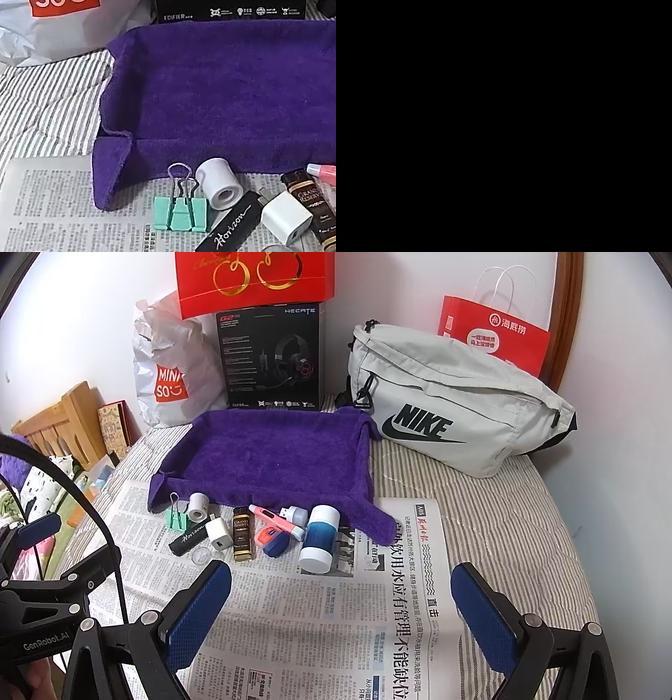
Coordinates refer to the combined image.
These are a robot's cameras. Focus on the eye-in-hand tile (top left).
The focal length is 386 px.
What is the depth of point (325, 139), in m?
0.309
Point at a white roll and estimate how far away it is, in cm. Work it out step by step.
Location: (220, 183)
Edge pixels: (204, 162), (233, 206)
Apparent span = √((233 − 204)² + (206 − 162)²) = 53 px
Actual span ≈ 4.2 cm
Depth = focal length × actual span ÷ apparent span = 386 × 4.2 ÷ 53 = 30.6 cm
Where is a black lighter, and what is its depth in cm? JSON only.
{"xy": [222, 242], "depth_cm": 27.6}
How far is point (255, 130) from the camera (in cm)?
36.6
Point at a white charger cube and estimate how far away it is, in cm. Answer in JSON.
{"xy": [287, 216], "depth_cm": 27.3}
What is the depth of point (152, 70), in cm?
44.1
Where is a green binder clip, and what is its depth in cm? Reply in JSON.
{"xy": [179, 210], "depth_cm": 29.8}
